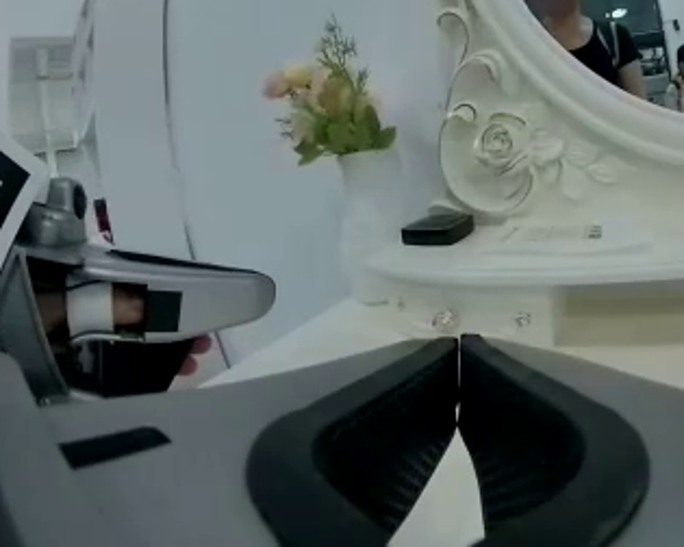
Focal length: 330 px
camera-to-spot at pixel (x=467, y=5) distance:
25.6 centimetres
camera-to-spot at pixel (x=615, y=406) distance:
5.7 centimetres
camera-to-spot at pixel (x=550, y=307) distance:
23.3 centimetres
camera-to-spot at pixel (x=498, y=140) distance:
28.4 centimetres
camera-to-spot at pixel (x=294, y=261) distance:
74.5 centimetres
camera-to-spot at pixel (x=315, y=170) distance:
59.2 centimetres
